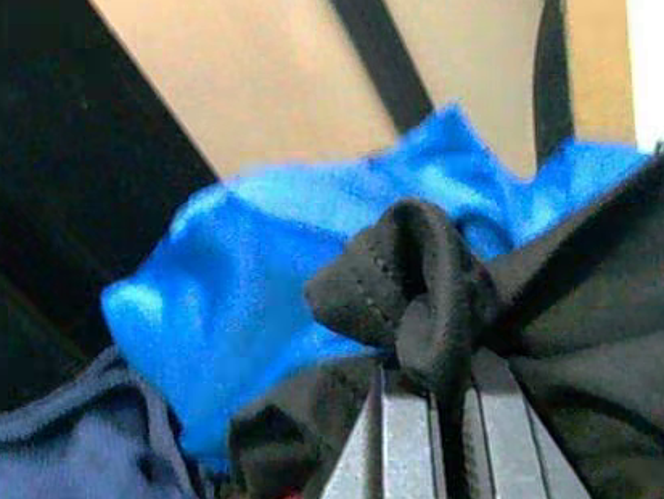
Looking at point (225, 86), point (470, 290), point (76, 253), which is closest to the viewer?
point (470, 290)

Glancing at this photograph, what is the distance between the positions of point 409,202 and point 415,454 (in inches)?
1.53

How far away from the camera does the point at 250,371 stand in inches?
5.27

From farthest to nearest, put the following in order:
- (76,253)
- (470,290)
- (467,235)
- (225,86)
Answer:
(225,86) > (76,253) > (467,235) > (470,290)

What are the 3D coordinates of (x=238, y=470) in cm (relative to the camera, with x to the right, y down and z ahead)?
(-1.7, 4.0, 11.6)

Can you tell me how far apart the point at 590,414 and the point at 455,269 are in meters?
0.029

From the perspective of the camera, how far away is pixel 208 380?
0.138 meters

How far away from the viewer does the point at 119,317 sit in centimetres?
15.5

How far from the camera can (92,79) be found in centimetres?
34.9

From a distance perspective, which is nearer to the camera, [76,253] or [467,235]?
[467,235]

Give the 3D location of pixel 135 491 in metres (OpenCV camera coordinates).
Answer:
(-0.040, 0.049, 0.133)

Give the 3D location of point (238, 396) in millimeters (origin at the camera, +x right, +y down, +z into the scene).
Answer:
(-19, 30, 134)

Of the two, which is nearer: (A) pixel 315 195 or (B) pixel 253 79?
(A) pixel 315 195

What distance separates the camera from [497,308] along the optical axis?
0.099 meters

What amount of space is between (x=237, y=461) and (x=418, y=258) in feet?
0.161

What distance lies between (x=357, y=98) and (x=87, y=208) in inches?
18.41

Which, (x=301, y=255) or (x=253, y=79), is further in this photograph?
(x=253, y=79)

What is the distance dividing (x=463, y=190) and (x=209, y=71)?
61.1 cm

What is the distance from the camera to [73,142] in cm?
34.3

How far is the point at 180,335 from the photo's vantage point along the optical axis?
0.144 meters

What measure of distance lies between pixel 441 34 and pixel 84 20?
21.44 inches

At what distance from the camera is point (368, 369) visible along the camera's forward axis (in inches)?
3.88

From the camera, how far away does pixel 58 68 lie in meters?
0.339
